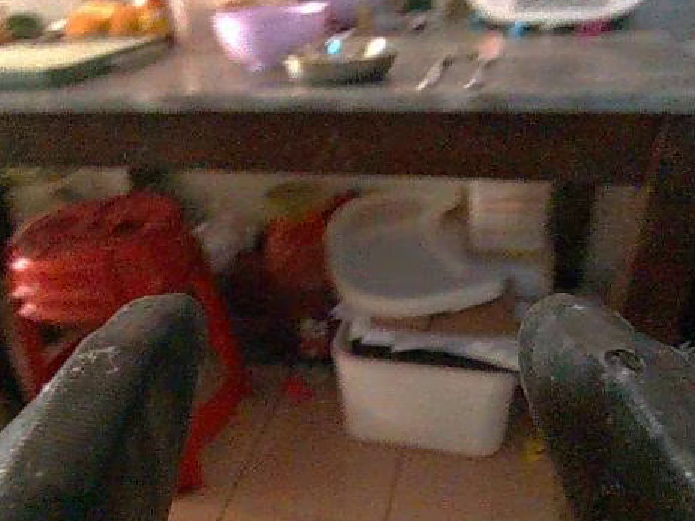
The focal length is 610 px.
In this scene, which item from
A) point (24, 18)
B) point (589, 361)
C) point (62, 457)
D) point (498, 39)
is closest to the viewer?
point (62, 457)

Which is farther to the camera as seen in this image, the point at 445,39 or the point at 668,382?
the point at 445,39

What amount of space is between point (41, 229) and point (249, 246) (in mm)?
416

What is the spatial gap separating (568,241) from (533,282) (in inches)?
4.19

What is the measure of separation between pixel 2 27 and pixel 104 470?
1.078m

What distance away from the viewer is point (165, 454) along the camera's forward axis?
0.256ft

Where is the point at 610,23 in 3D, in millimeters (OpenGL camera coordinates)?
(362, 327, -867)

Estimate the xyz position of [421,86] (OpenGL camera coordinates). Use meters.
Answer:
(0.071, 0.169, -0.604)

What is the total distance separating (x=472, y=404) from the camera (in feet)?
3.106

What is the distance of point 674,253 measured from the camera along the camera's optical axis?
1.981 feet

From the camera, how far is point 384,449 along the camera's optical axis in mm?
1042

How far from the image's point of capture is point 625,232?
63.4cm

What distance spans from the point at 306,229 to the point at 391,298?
27.0 centimetres

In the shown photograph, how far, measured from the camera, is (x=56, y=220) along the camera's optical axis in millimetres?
932

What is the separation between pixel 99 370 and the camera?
68 millimetres

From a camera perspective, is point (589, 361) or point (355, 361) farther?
point (355, 361)

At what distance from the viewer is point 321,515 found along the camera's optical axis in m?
0.931

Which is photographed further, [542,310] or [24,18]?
[24,18]

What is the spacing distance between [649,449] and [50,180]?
50.82 inches

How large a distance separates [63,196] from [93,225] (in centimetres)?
34.7

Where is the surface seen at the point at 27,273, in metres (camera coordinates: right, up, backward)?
(-0.450, -0.018, -0.841)

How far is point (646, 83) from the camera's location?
0.581 metres

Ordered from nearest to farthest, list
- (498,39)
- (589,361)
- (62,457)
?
(62,457)
(589,361)
(498,39)
